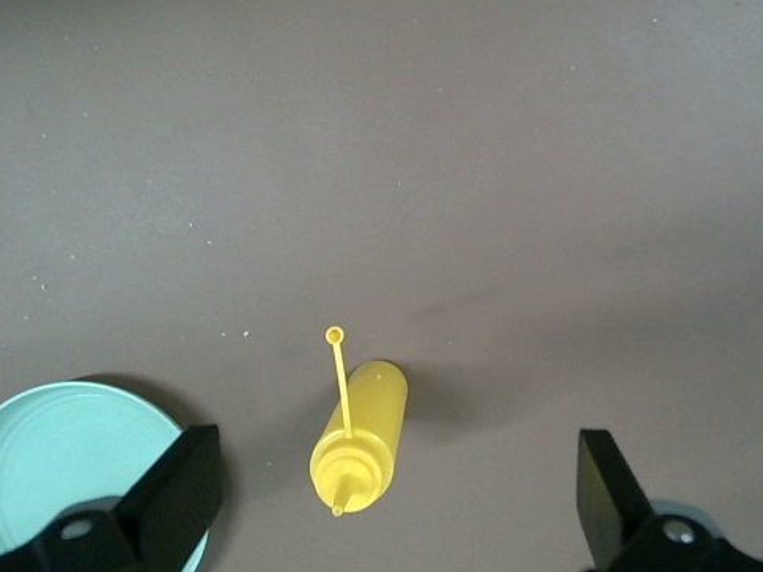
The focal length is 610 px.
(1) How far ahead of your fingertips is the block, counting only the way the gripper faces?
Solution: Block not visible.
